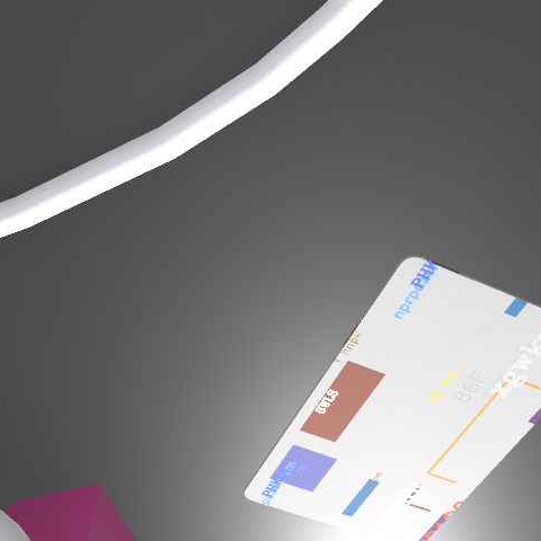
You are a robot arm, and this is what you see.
I need to move sideways to line up with the card, and the move is 34 mm to the right.
For the fingers to line up with the spot at [95, 133], the hand should shift 35 mm to the left.
Taken left-right from the claw, the spot at [209, 520] is located 19 mm to the left.
The lateral move that lines the hand up with the spot at [116, 244] is 34 mm to the left.
Moving straight along its axis, the tool tip reaches the level of the card after 53 mm.
Moving straight along its axis, the tool tip reaches the level of the spot at [95, 133] after 51 mm.
